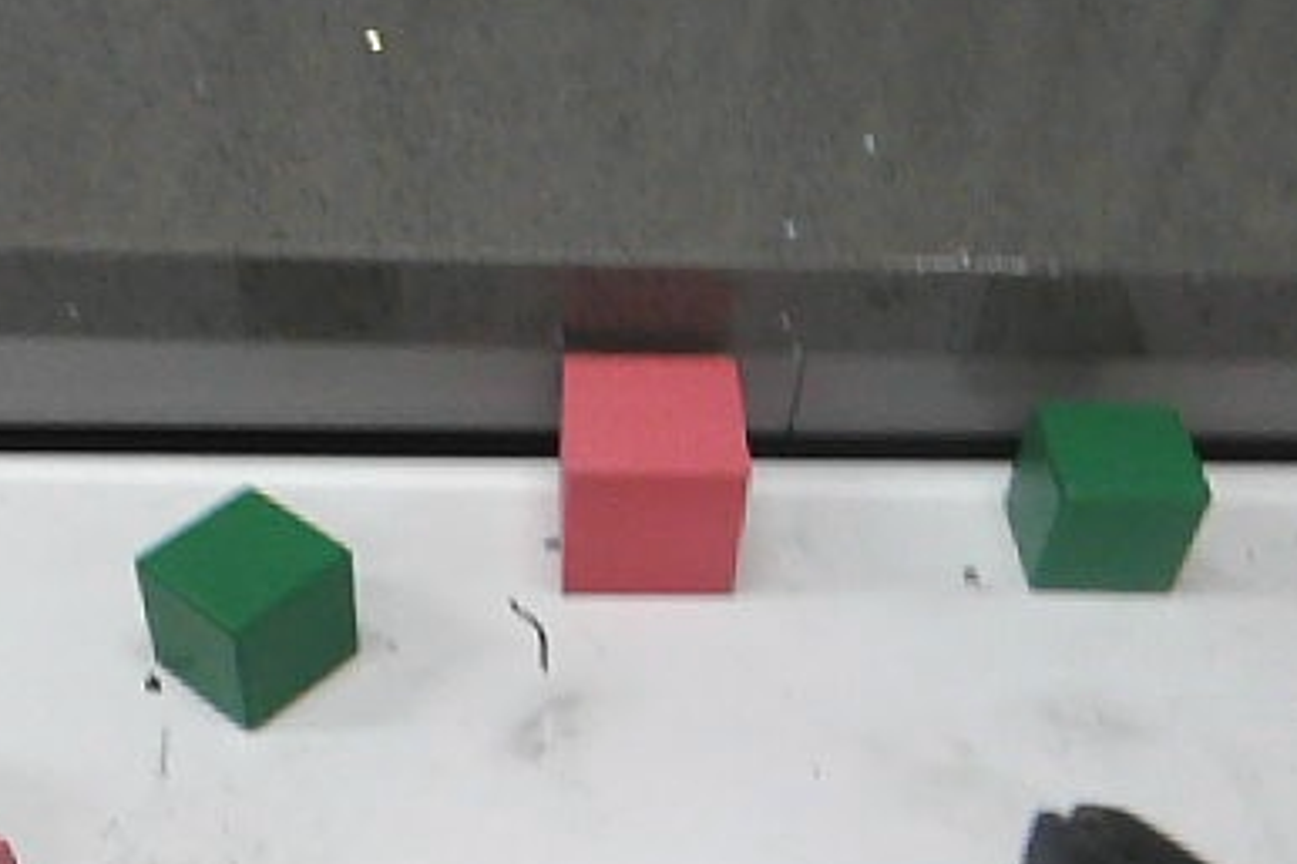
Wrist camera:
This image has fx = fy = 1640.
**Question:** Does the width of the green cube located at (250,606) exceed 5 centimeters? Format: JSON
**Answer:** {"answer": true}

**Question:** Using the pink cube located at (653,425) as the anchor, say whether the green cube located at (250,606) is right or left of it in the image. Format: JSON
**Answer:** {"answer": "left"}

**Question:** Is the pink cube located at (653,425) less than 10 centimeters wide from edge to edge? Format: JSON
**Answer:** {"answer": true}

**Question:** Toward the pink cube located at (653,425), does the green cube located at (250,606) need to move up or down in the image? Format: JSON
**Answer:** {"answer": "up"}

